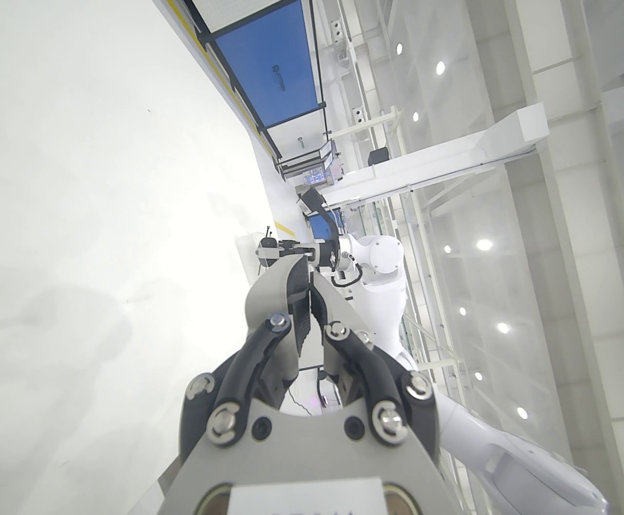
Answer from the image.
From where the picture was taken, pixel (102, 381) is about 5.9 in away.
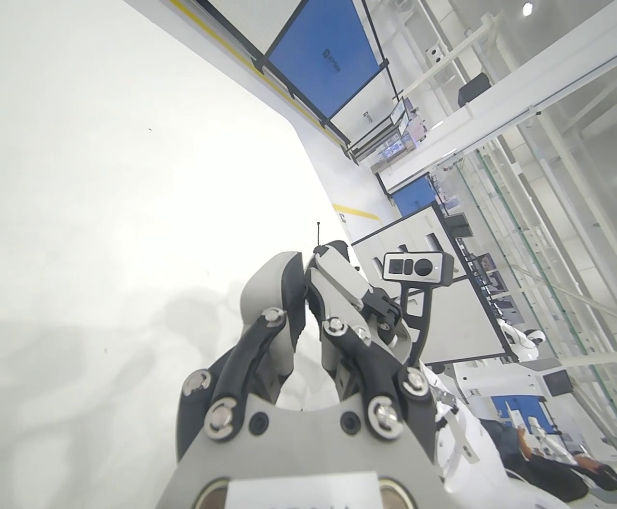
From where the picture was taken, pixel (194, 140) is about 11.3 in away.
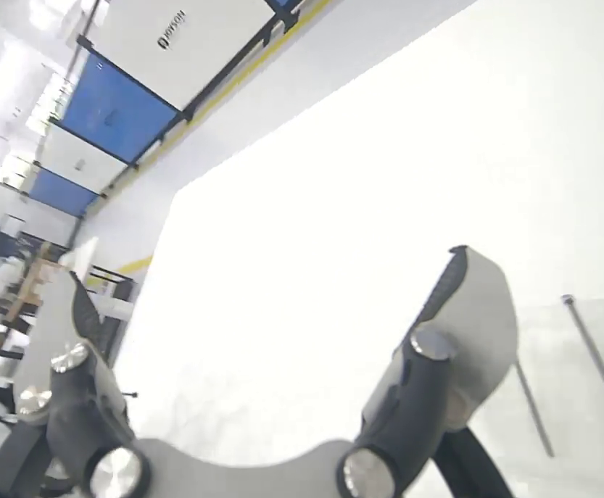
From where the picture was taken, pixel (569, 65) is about 12.0 in away.
